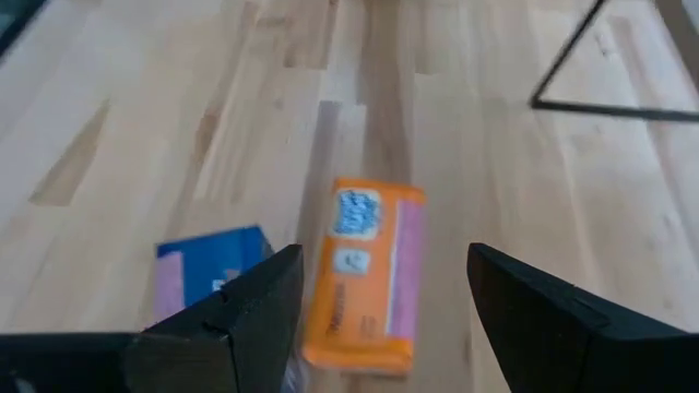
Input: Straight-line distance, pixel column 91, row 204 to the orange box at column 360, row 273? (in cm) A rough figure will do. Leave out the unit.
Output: 26
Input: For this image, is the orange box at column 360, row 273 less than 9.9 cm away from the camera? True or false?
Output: false
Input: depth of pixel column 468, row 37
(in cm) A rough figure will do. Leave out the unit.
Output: 38
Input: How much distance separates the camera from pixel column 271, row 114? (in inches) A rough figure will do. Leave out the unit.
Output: 13
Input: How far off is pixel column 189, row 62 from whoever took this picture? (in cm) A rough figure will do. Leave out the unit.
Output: 35
